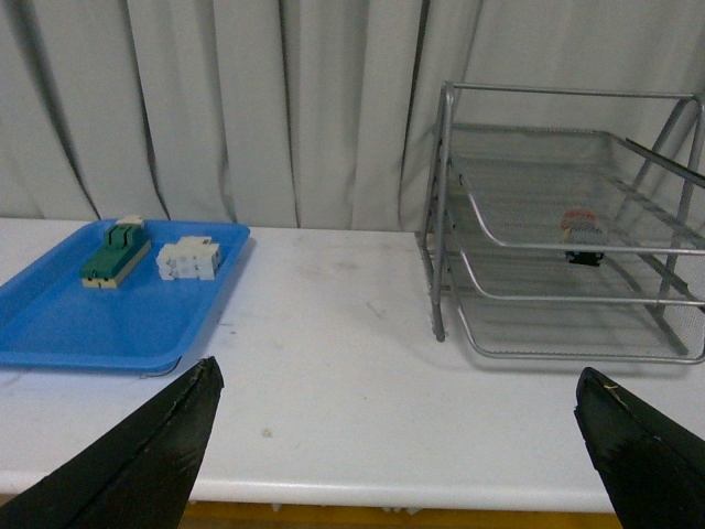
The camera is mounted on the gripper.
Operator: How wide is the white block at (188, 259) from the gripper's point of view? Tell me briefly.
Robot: 8.5 cm wide.
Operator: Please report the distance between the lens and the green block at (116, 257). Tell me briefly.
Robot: 59.8 cm from the camera.
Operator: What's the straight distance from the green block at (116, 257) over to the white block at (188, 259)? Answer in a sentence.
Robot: It comes to 10.2 cm.
